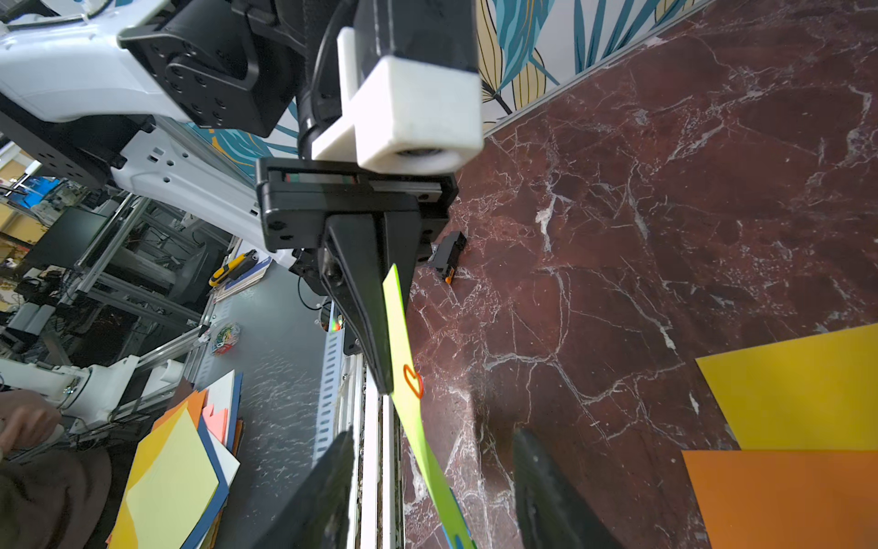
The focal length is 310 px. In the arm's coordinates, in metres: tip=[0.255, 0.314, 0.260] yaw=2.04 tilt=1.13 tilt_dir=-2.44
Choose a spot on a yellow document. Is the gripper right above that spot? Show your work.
Yellow document: at (794, 391)
Spot straight below the gripper: (555, 484)
Gap right in the image ~ 0.187 m
Gap up in the image ~ 0.052 m
Image right, in the arm's axes = (cos(yaw), sin(yaw)) = (cos(2.04), sin(2.04)) = (-0.452, 0.892)
Image up, in the arm's axes = (-sin(yaw), cos(yaw)) = (-0.892, -0.452)
Move = gap right * image right + gap up * image up = 0.187 * (-0.452, 0.892) + 0.052 * (-0.892, -0.452) = (-0.131, 0.143) m
New position = tip + move = (0.255, 0.314) + (-0.131, 0.143) = (0.124, 0.457) m
Distance to move = sqrt((-0.131)**2 + 0.143**2) = 0.194 m
Lined up (within 0.02 m)? 0.194 >= 0.02, so no
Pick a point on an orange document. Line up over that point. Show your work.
Orange document: at (769, 513)
Spot straight below the gripper: (555, 484)
Gap right in the image ~ 0.140 m
Gap up in the image ~ -0.017 m
Image right, in the arm's axes = (cos(yaw), sin(yaw)) = (cos(2.04), sin(2.04)) = (-0.452, 0.892)
Image up, in the arm's axes = (-sin(yaw), cos(yaw)) = (-0.892, -0.452)
Move = gap right * image right + gap up * image up = 0.140 * (-0.452, 0.892) + (-0.017) * (-0.892, -0.452) = (-0.048, 0.133) m
New position = tip + move = (0.255, 0.314) + (-0.048, 0.133) = (0.207, 0.447) m
Distance to move = sqrt((-0.048)**2 + 0.133**2) = 0.141 m
Lined up before moving (within 0.02 m)? 0.141 >= 0.02, so no
